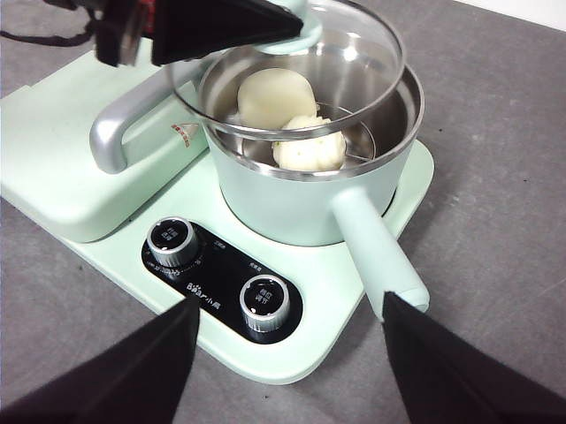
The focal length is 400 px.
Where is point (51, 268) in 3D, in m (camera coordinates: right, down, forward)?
(-0.211, 0.052, 0.354)

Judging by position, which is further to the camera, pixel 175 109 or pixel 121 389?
pixel 175 109

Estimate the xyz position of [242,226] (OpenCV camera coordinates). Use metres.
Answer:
(-0.038, 0.013, 0.318)

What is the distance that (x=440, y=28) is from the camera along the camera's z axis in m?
0.579

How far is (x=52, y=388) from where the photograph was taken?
0.074 metres

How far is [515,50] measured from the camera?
54.5cm

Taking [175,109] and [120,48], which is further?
[175,109]

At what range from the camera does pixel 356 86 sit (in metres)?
0.322

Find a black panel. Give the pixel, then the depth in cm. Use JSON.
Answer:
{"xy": [222, 280], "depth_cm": 28.8}

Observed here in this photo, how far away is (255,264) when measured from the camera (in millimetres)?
295

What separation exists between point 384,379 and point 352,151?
178 mm

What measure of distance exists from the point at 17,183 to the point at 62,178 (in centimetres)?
3.5

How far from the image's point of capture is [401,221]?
1.049ft

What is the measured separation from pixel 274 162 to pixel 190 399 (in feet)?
0.625

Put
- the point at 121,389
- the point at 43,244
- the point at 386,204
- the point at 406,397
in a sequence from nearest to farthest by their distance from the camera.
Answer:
the point at 121,389 < the point at 406,397 < the point at 386,204 < the point at 43,244

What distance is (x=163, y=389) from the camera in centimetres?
9.5

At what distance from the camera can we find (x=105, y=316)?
329mm

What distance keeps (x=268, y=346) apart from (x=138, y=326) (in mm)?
126
